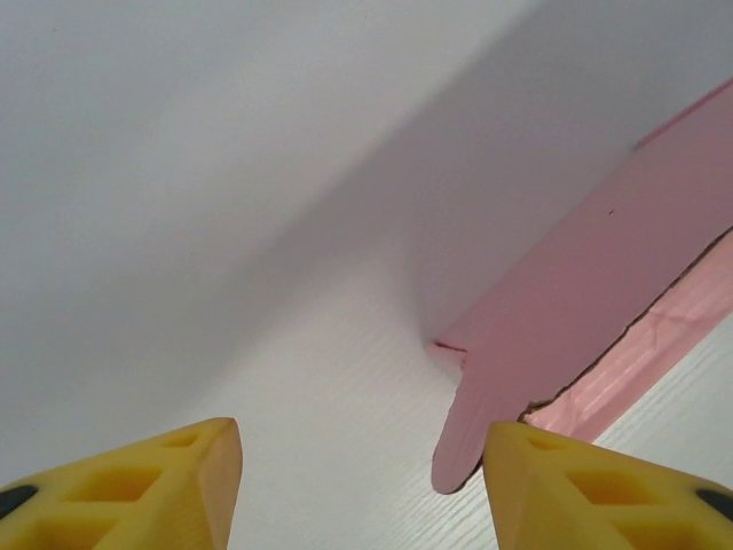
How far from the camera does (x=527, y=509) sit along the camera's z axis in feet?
0.237

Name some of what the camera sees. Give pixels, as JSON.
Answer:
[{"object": "box", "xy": [596, 275]}]

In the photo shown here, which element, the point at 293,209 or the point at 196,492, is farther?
the point at 293,209

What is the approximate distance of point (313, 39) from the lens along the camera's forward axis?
0.231 m

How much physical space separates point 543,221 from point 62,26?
0.265m

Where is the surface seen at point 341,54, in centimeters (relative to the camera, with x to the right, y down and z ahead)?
(-1.1, -11.4, 23.1)

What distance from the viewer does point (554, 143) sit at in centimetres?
23.1

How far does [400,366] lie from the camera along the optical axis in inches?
8.71

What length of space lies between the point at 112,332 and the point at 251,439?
0.282ft

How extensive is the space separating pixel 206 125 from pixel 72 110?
6.8 centimetres

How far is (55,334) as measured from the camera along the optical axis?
21.8 cm

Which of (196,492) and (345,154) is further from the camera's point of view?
(345,154)

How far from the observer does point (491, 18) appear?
9.24 inches

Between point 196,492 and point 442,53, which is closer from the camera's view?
point 196,492

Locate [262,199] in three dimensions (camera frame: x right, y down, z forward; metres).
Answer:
(-0.050, -0.038, 0.225)

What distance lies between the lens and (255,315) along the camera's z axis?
221 millimetres

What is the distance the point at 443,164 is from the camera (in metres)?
0.229

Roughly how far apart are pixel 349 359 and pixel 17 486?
163 millimetres
